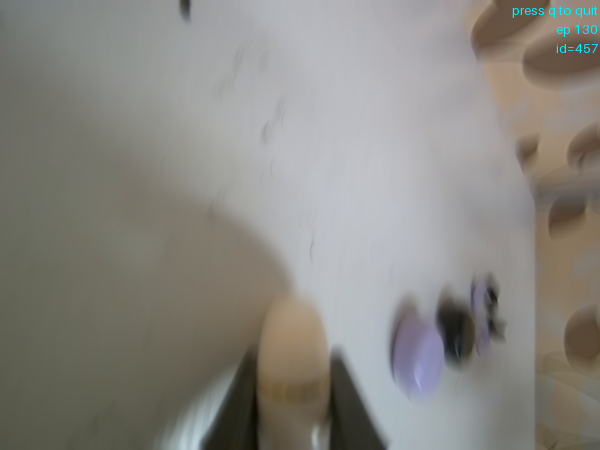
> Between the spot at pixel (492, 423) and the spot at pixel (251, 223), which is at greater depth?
spot at pixel (492, 423)
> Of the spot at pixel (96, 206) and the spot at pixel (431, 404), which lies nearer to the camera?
spot at pixel (96, 206)
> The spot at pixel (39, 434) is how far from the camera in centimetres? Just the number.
6.4
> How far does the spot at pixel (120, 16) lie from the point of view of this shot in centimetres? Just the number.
7.8
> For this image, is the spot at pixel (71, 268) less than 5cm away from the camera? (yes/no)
no
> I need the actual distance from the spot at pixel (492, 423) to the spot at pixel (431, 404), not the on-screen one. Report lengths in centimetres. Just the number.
20.8
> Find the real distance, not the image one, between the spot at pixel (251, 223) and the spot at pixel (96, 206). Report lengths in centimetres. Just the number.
5.2
